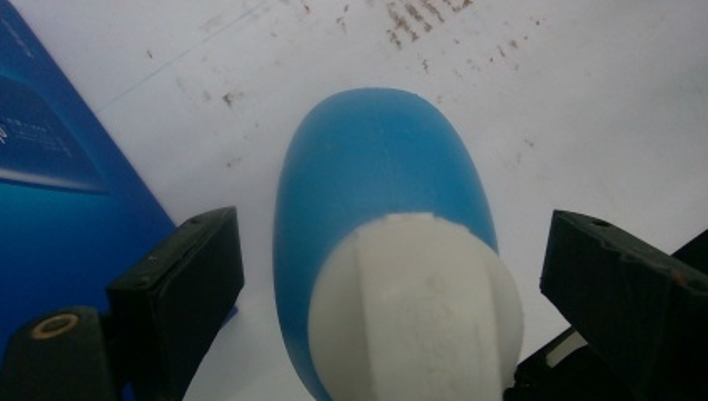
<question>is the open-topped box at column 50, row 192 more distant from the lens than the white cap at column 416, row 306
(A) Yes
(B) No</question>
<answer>(A)</answer>
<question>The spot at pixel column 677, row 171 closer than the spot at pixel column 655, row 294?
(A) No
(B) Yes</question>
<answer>(A)</answer>
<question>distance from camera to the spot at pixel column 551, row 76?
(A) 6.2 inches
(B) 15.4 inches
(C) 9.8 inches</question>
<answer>(C)</answer>
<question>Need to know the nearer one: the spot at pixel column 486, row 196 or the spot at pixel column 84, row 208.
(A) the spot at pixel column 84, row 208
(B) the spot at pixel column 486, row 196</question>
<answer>(A)</answer>
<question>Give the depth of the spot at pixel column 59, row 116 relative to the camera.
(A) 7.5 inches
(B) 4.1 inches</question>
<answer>(A)</answer>
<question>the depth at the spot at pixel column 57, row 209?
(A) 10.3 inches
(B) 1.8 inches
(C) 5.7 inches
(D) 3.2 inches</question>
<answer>(C)</answer>
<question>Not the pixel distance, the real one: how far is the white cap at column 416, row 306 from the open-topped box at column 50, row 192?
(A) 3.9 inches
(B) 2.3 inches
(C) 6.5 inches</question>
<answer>(C)</answer>
